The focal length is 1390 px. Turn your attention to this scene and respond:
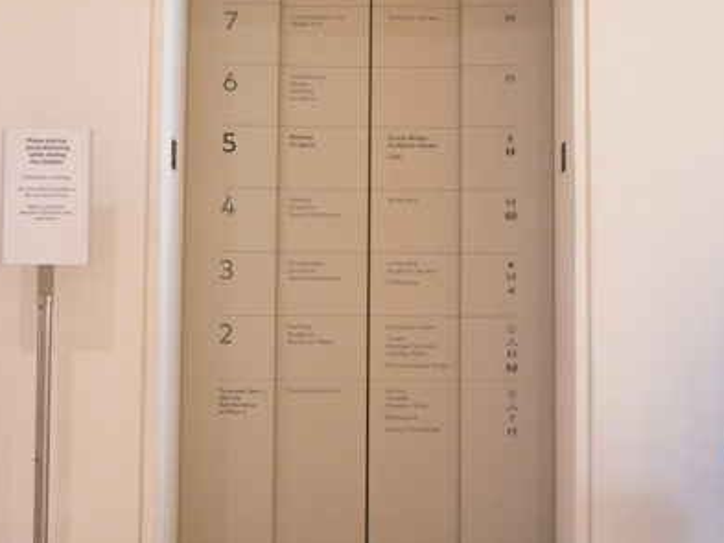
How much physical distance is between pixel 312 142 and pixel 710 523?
6.96ft

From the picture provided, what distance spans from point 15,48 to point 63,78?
204 mm

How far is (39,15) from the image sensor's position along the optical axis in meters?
5.00

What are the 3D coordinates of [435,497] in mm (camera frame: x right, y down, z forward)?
(292, 886, 5472)

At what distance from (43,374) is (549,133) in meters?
2.17

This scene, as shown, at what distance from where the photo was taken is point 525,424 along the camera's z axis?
5.45 metres

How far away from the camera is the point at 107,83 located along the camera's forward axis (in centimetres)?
498

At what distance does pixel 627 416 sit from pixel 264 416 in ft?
4.76

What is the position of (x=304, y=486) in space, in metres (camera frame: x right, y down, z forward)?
(-0.22, 0.84, 5.50)

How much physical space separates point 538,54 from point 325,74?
2.84 feet

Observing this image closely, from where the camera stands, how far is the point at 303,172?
5571mm

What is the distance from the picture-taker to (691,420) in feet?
16.1

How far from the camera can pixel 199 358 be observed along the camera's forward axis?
18.1ft

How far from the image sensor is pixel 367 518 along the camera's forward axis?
5.48 meters

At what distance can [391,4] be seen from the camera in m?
5.58

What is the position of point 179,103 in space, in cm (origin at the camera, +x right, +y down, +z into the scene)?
(-70, -65, 537)

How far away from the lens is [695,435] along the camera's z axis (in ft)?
16.1

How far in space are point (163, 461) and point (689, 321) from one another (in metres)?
1.97
